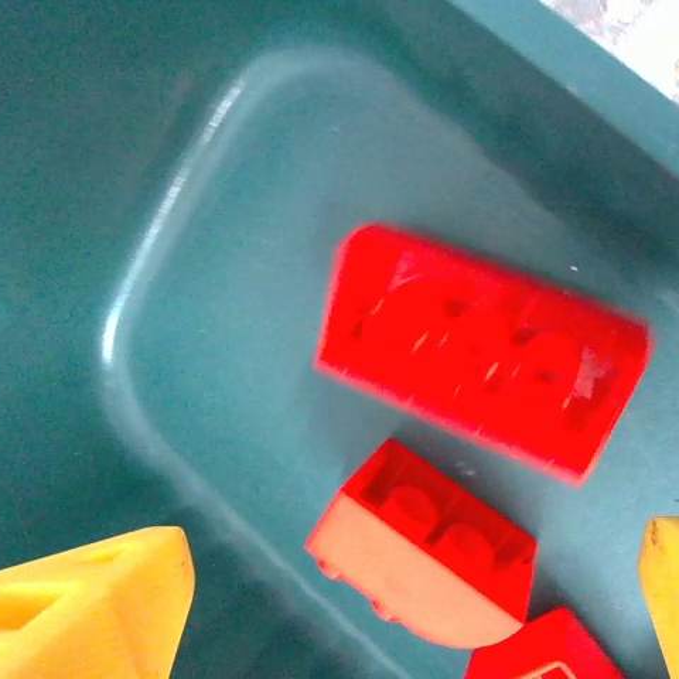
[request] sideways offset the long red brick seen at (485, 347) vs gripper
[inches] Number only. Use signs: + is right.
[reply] +0.6
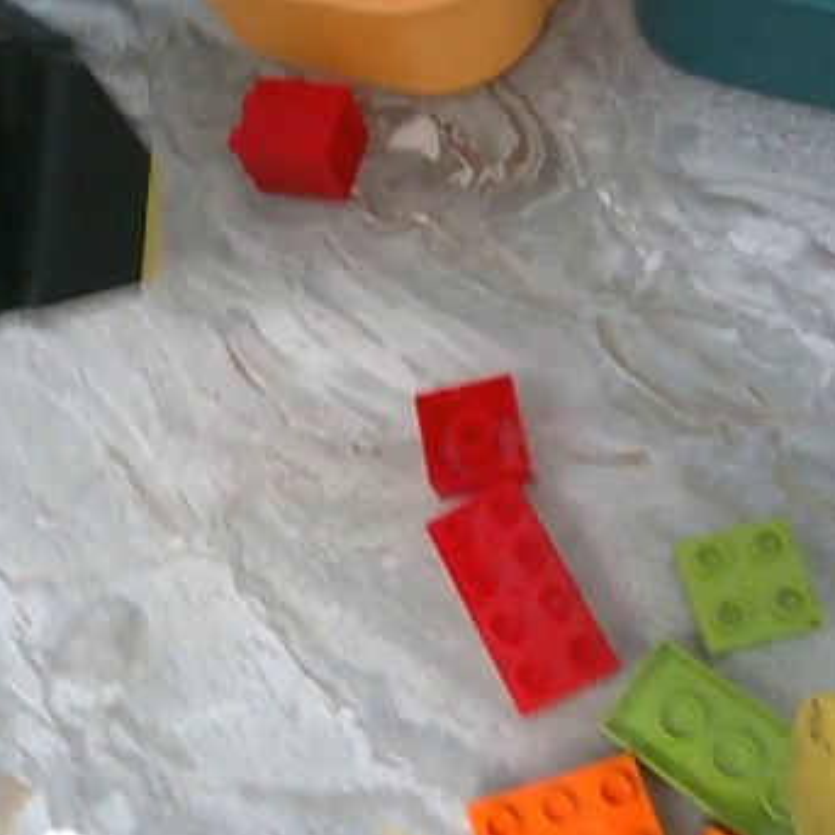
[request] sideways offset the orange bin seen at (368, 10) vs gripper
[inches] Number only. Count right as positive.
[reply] +0.3
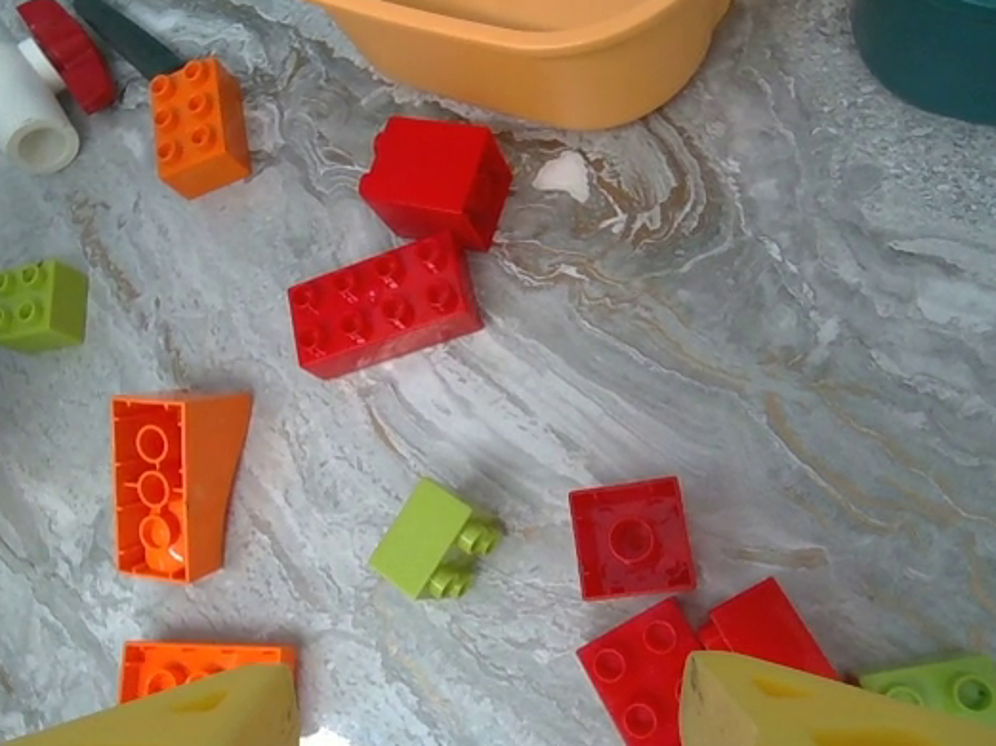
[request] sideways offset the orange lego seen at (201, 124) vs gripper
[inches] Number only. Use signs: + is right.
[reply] -4.4
